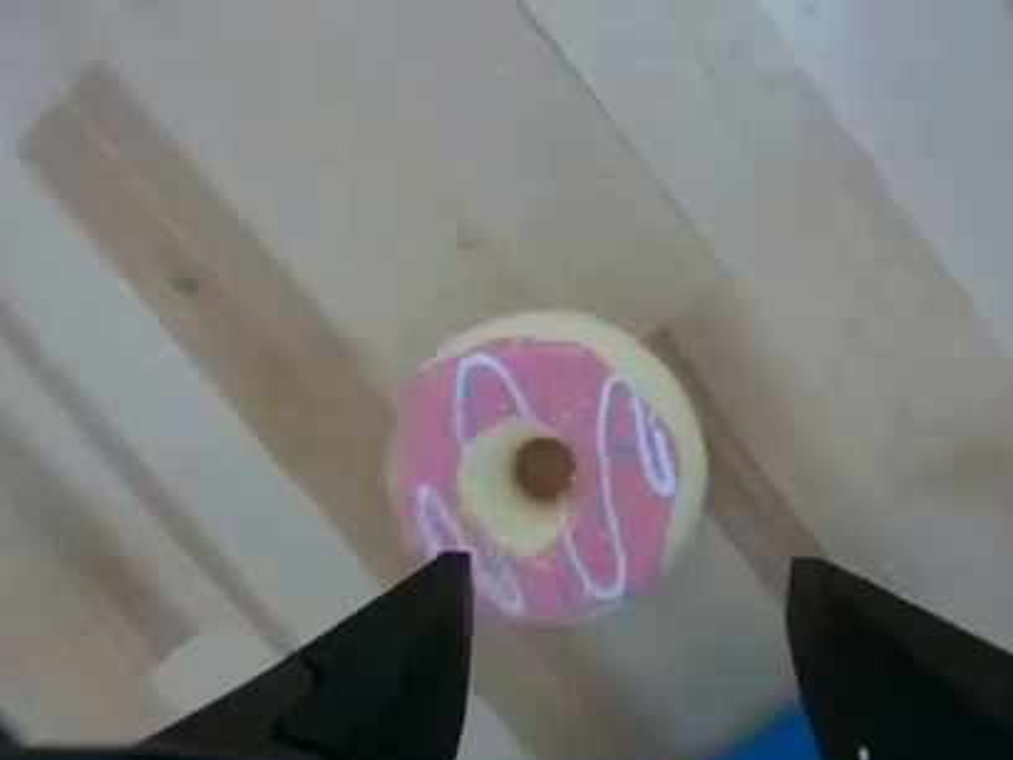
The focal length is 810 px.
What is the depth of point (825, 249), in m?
0.210
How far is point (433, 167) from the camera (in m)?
0.217
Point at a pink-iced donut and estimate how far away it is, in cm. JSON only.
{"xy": [569, 555], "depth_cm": 20.6}
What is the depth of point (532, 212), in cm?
21.7
